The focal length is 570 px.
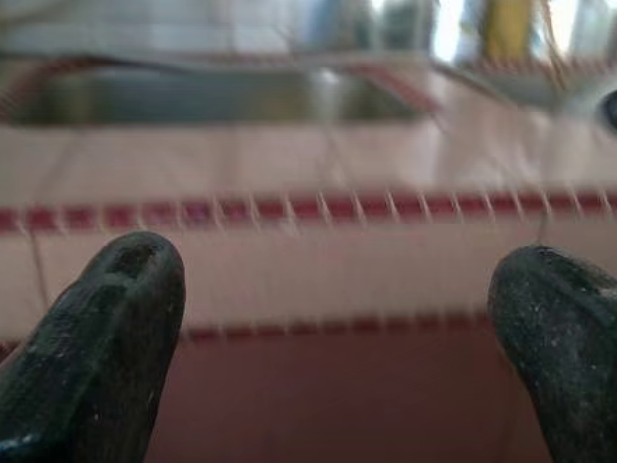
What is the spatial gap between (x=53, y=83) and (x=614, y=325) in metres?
0.700

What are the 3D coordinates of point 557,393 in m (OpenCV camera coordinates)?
(0.036, 0.023, 0.081)

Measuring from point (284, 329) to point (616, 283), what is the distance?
0.265 metres

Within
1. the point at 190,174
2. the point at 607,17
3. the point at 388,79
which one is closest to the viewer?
the point at 190,174

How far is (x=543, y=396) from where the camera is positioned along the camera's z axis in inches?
3.38

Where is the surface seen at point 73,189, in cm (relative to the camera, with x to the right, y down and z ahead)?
(-14.0, -2.5, 33.1)

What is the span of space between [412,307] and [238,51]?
23.03 inches

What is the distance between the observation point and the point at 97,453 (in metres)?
0.064

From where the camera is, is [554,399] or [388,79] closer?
[554,399]

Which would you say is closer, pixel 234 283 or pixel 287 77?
pixel 234 283

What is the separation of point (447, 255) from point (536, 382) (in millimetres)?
246

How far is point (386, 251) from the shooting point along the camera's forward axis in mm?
322

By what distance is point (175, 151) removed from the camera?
399mm

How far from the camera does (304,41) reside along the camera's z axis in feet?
2.508

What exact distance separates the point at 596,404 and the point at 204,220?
0.827 ft

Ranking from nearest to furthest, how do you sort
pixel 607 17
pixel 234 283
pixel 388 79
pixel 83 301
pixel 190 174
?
pixel 83 301 → pixel 234 283 → pixel 190 174 → pixel 388 79 → pixel 607 17

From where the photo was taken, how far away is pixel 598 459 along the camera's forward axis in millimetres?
72

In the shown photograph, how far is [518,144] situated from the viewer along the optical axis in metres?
0.453

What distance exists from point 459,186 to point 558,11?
0.600 metres

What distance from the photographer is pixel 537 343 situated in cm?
8.7

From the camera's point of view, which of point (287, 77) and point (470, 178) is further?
point (287, 77)

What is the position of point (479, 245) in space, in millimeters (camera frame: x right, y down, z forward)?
(100, 8, 331)

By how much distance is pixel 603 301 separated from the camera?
0.248ft
